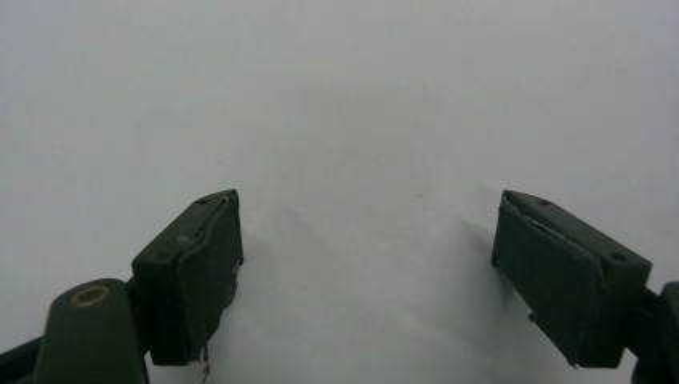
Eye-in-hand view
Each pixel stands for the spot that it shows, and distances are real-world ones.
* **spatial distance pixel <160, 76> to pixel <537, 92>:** 15 cm
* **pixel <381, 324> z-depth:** 10 cm
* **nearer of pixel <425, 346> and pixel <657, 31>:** pixel <425, 346>
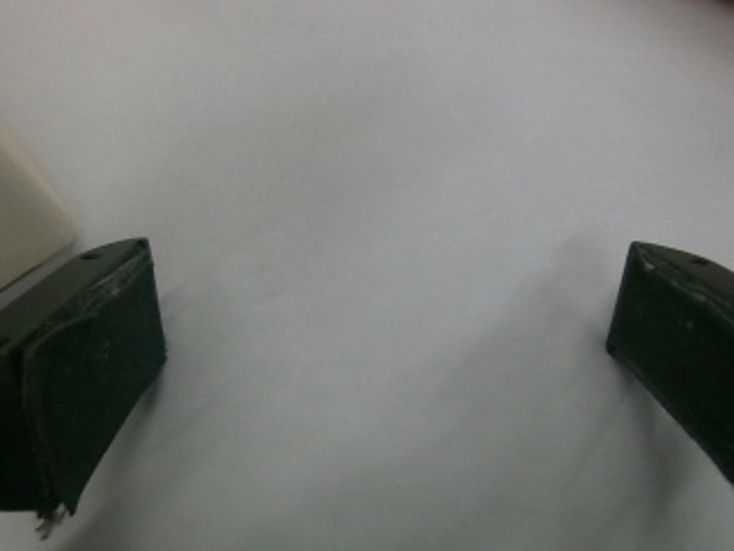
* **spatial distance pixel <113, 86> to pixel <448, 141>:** 8 cm
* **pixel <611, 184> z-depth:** 12 cm
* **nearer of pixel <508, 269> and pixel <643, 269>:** pixel <643, 269>
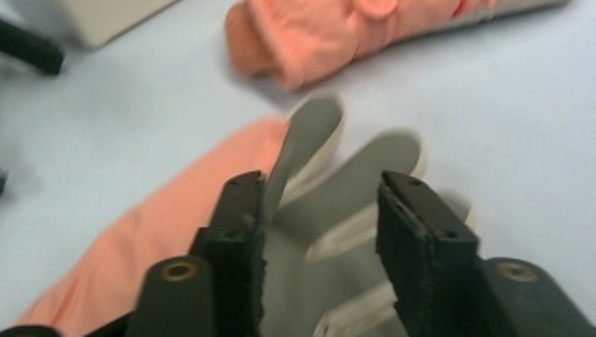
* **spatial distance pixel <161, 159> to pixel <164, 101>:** 4 cm
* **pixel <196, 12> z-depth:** 28 cm
